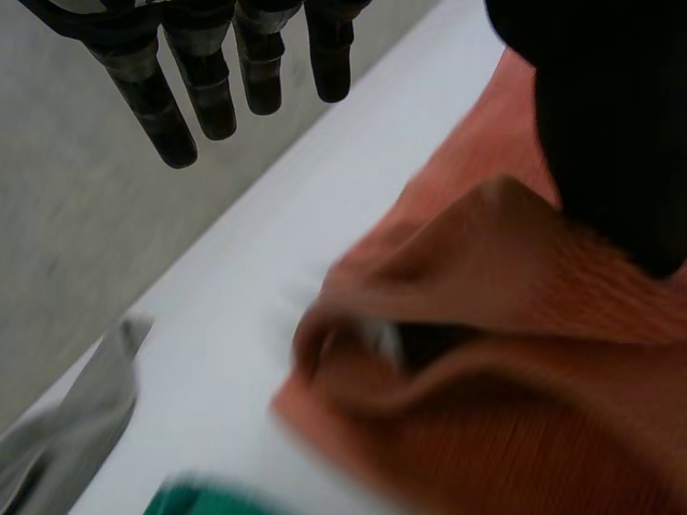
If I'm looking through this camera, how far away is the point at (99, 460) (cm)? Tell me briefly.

Somewhere near 28.5 cm.

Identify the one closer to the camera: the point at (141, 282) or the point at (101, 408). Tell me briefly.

Looks like the point at (101, 408).

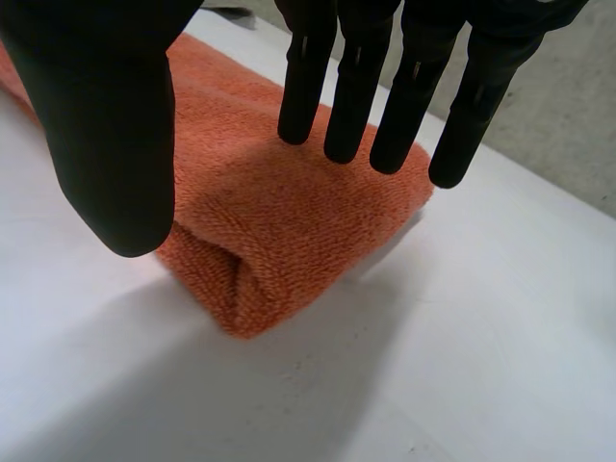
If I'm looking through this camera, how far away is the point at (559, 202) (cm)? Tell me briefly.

Somewhere near 47.0 cm.

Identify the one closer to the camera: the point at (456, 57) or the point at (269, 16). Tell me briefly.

Looks like the point at (456, 57).

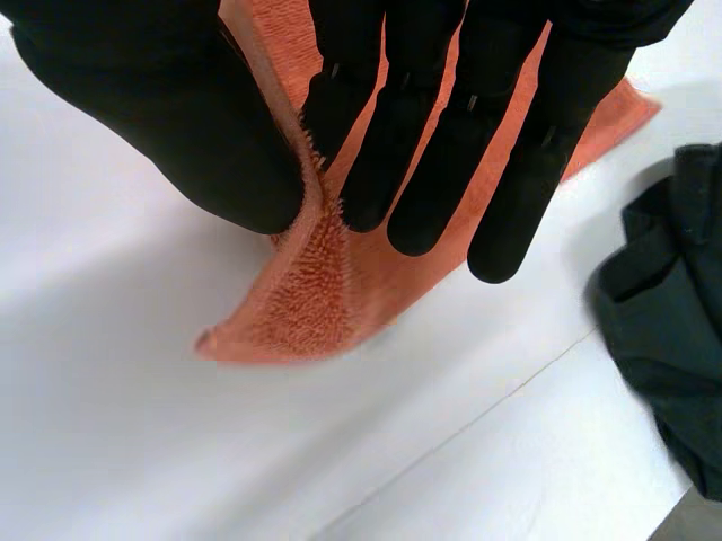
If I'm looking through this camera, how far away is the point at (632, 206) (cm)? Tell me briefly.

Somewhere near 31.2 cm.

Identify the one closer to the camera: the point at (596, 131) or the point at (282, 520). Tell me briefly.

Looks like the point at (282, 520).

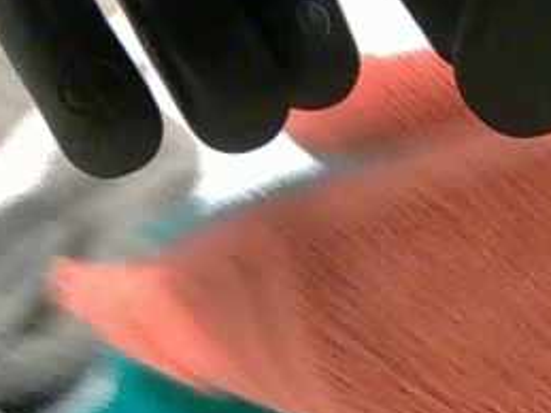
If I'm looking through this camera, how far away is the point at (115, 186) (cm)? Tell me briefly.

Somewhere near 39.9 cm.

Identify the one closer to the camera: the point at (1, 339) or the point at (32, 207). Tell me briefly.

Looks like the point at (1, 339).

